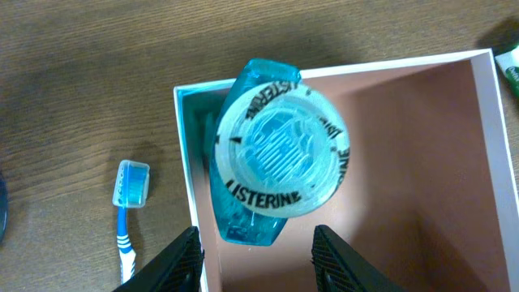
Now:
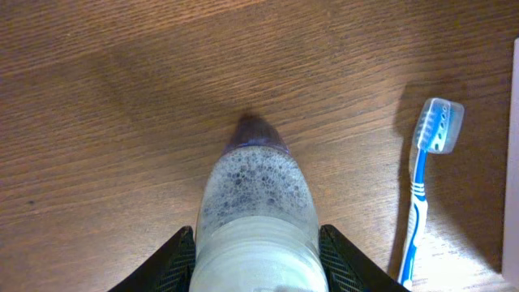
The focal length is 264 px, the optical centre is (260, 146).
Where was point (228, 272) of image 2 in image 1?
out of view
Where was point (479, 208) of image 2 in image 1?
hidden
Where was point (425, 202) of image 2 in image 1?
[128, 254]
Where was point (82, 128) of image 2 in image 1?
out of view
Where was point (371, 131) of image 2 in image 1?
[83, 189]
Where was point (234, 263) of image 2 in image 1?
out of view
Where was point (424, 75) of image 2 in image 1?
[126, 142]
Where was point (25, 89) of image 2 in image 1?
out of view
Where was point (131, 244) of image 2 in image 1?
out of view
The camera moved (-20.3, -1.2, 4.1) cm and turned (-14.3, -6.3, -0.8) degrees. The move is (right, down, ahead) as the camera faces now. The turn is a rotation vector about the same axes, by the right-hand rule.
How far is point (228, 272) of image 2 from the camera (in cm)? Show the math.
Match in image 1: out of view, so can't triangulate
Depth ≈ 7.1 cm
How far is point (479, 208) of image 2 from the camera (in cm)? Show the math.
Match in image 1: hidden, so can't triangulate
Depth ≈ 20.4 cm
